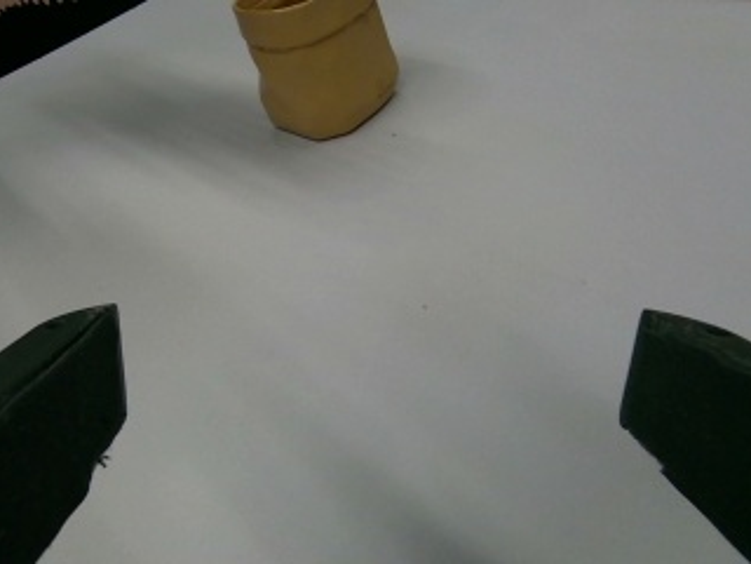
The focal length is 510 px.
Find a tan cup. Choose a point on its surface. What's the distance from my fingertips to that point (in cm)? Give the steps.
Where the fingertips would meet: pixel (361, 311), depth ≈ 11.2 cm
Tan cup: pixel (318, 62), depth ≈ 26.6 cm
Ahead = object depth - fingertip depth = 26.6 - 11.2 = 15.4 cm
Right of the fingertips ≈ -1.0 cm
Down from the fingertips ≈ -12.1 cm
Straight-line distance = √(ahead² + right² + down²) = √(15.4² + (-1.0)² + (-12.1)²) = 19.6 cm
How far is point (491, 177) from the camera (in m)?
0.247
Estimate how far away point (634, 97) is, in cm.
26.2
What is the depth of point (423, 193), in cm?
25.1
